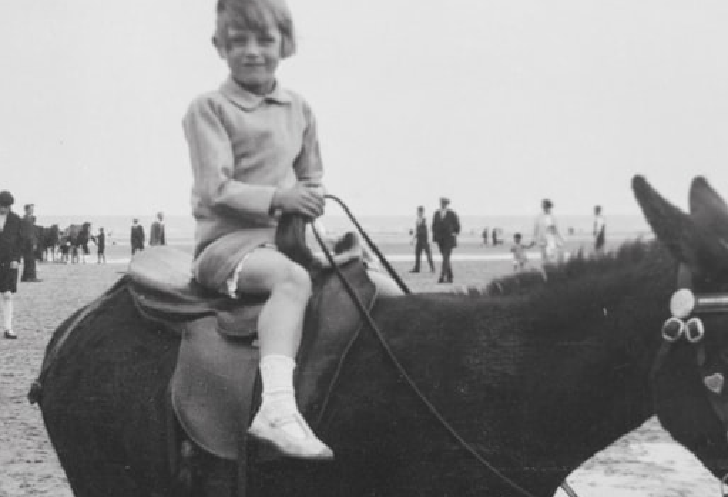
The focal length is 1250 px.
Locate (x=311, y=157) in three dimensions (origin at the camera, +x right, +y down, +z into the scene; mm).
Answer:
(-201, -343, 4759)

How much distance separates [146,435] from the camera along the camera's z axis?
454cm

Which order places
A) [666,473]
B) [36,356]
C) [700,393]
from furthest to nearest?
[36,356] > [666,473] > [700,393]

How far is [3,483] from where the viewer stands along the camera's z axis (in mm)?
8826

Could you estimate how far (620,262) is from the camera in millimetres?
4313

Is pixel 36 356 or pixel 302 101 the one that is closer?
pixel 302 101

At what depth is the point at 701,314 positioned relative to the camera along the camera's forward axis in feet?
13.1

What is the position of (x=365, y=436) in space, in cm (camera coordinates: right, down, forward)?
(1, 64, 422)

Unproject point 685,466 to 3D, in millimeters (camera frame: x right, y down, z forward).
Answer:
(2605, 1775, 10323)

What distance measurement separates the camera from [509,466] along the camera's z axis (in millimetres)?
4142

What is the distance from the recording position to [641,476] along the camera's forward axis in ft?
32.0

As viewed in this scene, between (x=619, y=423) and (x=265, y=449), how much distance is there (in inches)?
46.4

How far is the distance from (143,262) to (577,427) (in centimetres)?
175

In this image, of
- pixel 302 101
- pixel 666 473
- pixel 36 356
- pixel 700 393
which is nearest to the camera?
pixel 700 393

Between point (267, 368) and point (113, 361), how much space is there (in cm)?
84

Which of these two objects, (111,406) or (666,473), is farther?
(666,473)

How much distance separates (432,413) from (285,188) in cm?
93

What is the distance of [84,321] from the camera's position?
493cm

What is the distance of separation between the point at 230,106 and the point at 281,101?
21cm

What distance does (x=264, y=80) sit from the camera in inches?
179

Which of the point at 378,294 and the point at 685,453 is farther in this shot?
the point at 685,453

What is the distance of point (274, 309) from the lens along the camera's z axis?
425 centimetres

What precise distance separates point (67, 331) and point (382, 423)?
1.49 metres
